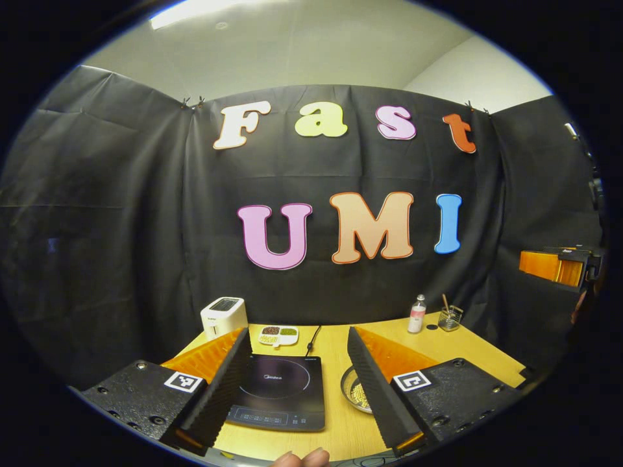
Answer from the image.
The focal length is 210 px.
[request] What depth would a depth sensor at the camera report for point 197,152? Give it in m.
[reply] 0.802 metres.
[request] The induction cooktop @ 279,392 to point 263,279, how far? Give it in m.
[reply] 0.529 metres.
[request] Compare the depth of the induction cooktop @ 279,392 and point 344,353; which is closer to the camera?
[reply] The induction cooktop @ 279,392.
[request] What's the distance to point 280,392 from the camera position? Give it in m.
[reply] 0.358 metres.
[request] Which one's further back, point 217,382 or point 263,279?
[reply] Point 263,279.
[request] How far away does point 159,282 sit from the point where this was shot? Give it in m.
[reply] 0.650 metres.
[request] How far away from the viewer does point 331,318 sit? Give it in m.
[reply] 0.828 metres.
